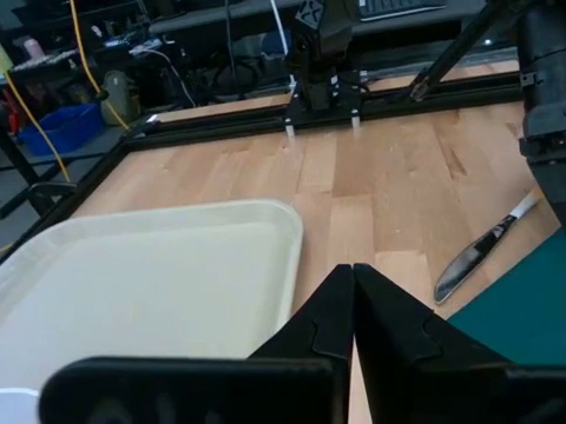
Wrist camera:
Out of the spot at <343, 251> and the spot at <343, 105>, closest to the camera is the spot at <343, 251>.
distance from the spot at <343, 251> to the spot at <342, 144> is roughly 9.4 in
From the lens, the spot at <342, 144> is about 22.6 in away.
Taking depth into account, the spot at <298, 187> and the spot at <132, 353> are 10.7 in apart.
